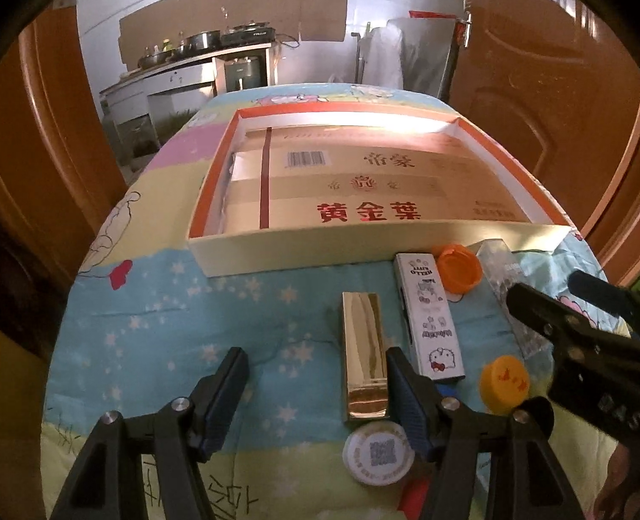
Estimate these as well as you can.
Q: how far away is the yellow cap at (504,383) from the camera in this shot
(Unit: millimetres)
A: approx. 94 millimeters
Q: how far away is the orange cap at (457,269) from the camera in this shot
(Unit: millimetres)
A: approx. 144 millimeters
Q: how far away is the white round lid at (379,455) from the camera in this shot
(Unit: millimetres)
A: approx. 79 millimeters
